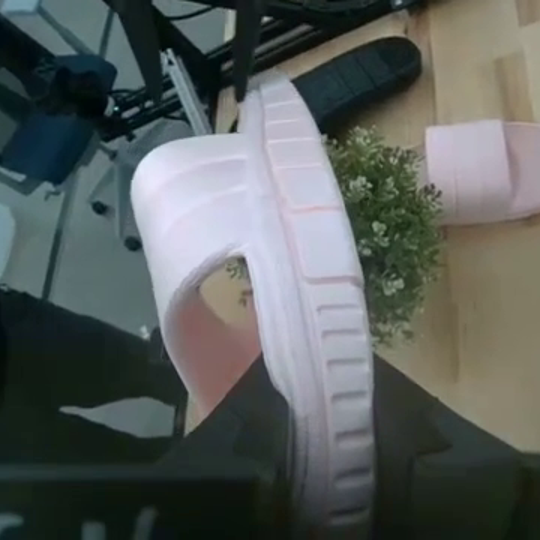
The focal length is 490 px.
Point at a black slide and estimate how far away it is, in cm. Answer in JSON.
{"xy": [371, 72], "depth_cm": 55.8}
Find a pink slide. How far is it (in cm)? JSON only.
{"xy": [501, 164], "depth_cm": 43.7}
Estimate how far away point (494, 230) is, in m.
0.467
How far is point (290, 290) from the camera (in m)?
0.085
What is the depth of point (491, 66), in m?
0.524
